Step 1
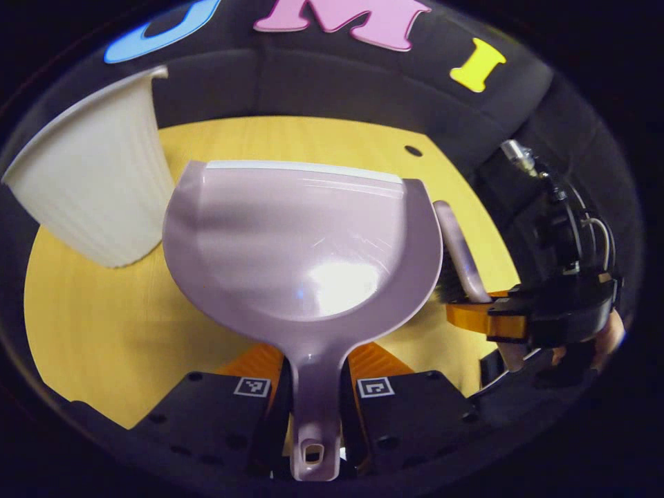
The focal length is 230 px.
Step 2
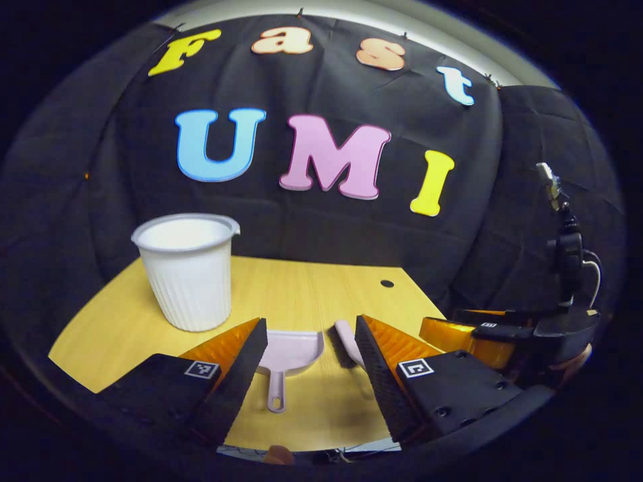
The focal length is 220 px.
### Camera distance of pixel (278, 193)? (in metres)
0.508

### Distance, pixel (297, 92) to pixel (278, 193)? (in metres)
0.296

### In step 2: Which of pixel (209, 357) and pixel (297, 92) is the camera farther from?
pixel (297, 92)

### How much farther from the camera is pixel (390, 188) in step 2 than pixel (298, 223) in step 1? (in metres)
0.373

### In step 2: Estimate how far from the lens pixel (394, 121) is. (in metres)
0.442

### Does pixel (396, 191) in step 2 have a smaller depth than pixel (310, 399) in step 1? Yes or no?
no

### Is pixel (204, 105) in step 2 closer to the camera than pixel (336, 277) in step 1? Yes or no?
no

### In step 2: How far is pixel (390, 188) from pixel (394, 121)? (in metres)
0.207

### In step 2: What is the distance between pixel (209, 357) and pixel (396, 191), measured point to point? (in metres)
0.570

